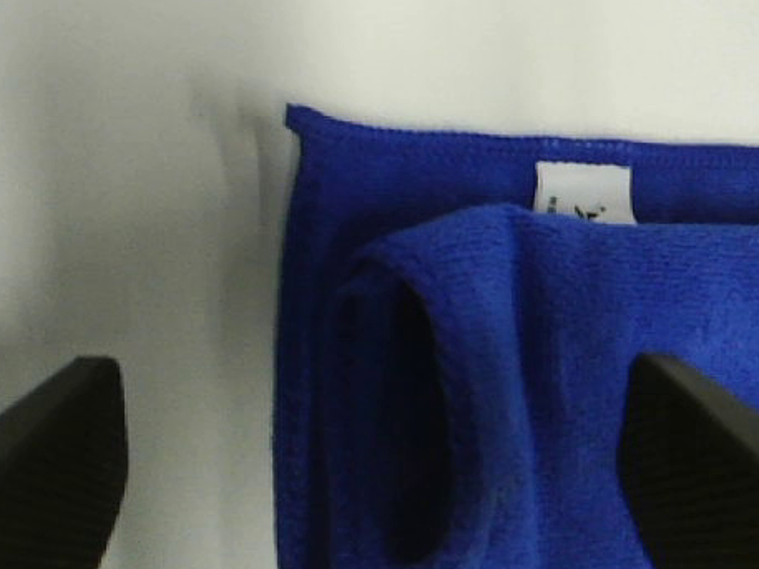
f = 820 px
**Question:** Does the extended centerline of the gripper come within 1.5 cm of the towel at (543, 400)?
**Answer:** Nope

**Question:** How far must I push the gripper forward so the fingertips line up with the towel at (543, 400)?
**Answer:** Close to 2.5 cm.

